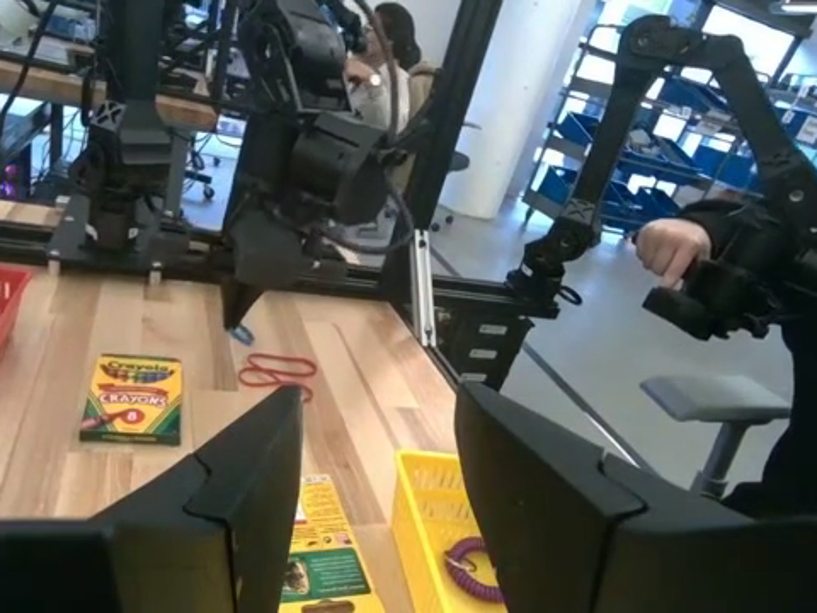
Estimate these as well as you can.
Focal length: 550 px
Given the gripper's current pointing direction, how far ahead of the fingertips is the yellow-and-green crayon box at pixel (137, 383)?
I'd say 308 millimeters.
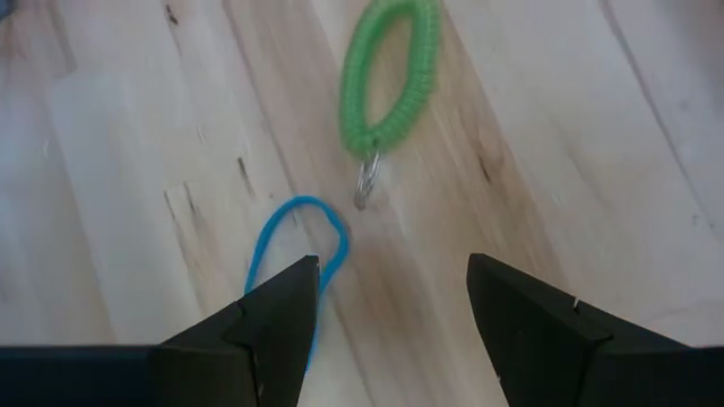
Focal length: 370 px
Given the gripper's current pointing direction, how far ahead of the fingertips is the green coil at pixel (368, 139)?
I'd say 36 millimeters.
